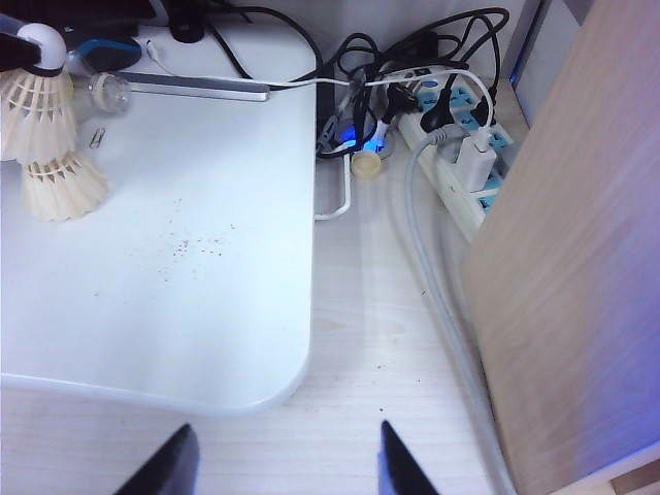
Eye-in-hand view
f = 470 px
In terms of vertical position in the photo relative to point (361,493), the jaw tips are further up.
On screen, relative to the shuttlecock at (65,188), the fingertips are lower.
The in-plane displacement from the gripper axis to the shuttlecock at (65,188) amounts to 19.3 cm to the left and 6.2 cm down.
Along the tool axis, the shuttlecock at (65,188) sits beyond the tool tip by 24.8 cm.
